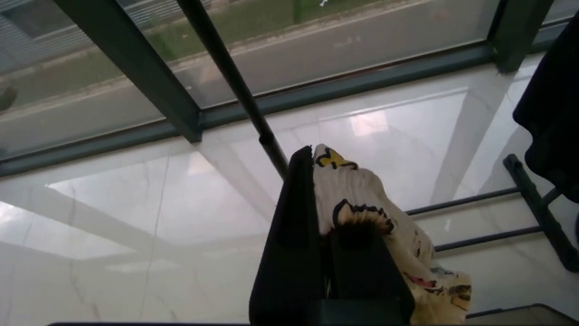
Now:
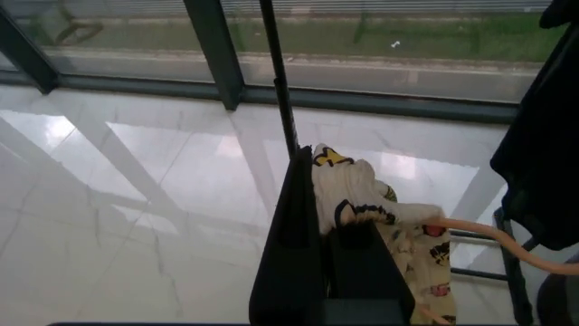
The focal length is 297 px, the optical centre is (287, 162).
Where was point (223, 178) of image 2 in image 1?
[218, 220]
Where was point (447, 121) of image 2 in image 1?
[423, 80]
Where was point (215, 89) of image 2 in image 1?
[170, 124]
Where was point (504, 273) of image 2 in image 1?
[536, 224]
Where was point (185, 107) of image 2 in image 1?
[146, 153]
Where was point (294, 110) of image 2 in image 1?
[263, 118]
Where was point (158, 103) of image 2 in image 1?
[114, 159]
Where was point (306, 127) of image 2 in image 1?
[282, 134]
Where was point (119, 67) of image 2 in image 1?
[54, 135]
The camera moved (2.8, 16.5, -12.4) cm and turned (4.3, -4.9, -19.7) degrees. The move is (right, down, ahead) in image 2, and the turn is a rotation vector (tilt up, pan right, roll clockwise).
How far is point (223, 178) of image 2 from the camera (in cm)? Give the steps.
Match in image 1: (218, 220)
Lens distortion: small
Corrected for the turn = (218, 220) rotated by (-4.3, 4.9, 19.7) degrees = (224, 219)
Parallax in y = 219 - 178 = 41 px
Pixels from centre = 219 - 162 = 57 px
Depth = (focal length * move down - pixels from centre * move ahead) / parallax = (297 * 16.5 - 57 * (-12.4)) / 41 = (4900.5 - (-706.8)) / 41 = 5607.3 / 41 = 136.8 cm
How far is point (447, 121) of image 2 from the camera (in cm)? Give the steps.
Match in image 1: (423, 80)
Lens distortion: small
Corrected for the turn = (423, 80) rotated by (-4.3, 4.9, 19.7) degrees = (470, 156)
Parallax in y = 156 - 121 = 35 px
Pixels from centre = 156 - 162 = -6 px
Depth = (focal length * move down - pixels from centre * move ahead) / parallax = (297 * 16.5 - (-6) * (-12.4)) / 35 = (4900.5 - 74.4) / 35 = 4826.1 / 35 = 137.9 cm
